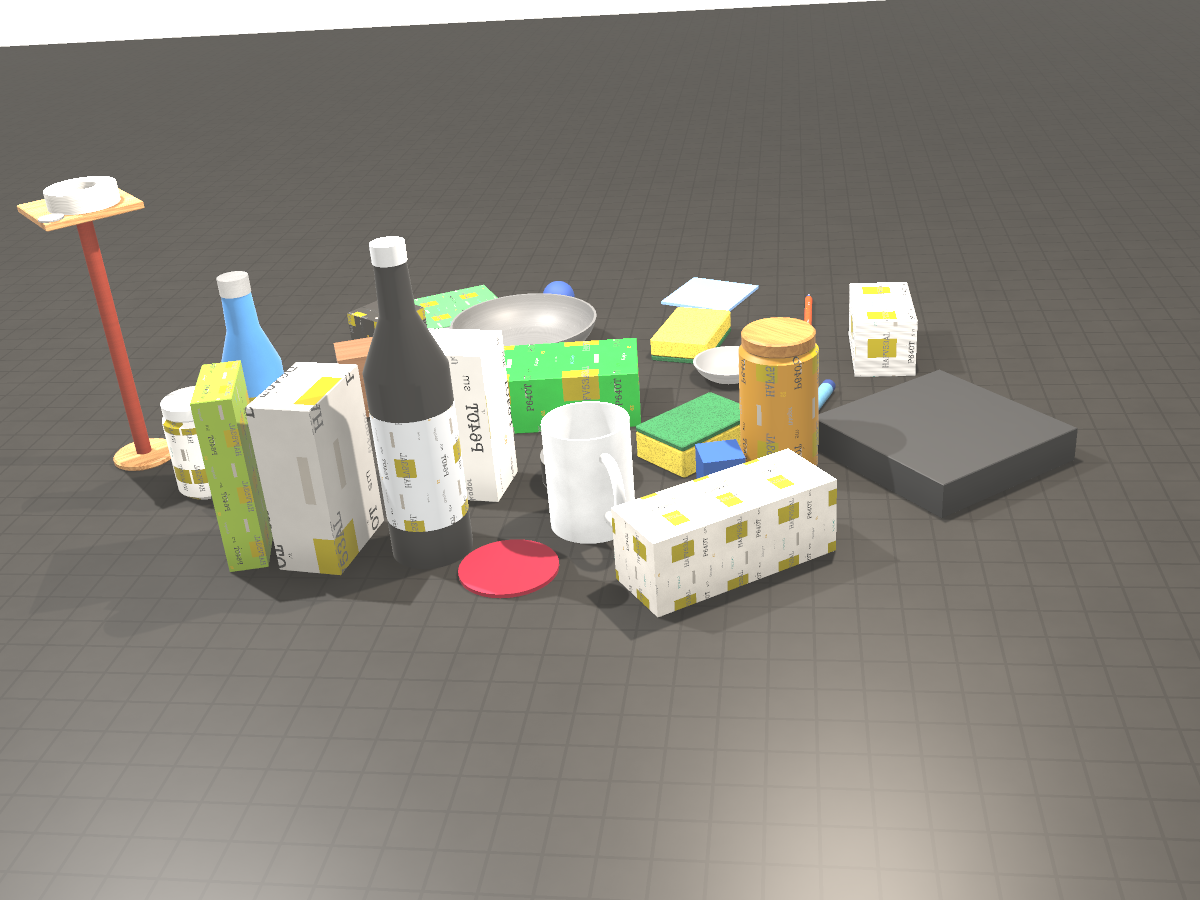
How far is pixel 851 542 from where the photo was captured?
3.896 feet

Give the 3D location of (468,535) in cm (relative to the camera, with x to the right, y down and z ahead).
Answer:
(-12.3, 8.0, 121.4)

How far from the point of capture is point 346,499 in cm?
120.0

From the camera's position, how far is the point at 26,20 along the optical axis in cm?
409.6

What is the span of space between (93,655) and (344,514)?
24.5cm

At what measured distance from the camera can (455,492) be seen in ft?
3.874

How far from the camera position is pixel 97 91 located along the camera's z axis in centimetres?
336.5

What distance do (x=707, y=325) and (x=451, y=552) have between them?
539 millimetres

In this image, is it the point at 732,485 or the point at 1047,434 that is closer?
the point at 732,485

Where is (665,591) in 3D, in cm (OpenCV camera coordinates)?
(5.5, 11.9, 109.6)

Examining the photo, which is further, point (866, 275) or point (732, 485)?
point (866, 275)

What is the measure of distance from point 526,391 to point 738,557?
38.3 centimetres

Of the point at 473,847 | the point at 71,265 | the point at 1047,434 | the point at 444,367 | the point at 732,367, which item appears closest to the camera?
the point at 473,847

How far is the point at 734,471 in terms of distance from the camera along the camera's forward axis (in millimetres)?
1168

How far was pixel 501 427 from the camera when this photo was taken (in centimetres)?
129.6

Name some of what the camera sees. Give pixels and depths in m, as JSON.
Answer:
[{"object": "bowl", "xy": [531, 318], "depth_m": 1.687}]

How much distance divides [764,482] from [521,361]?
40.1 cm

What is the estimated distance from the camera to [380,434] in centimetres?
114.6
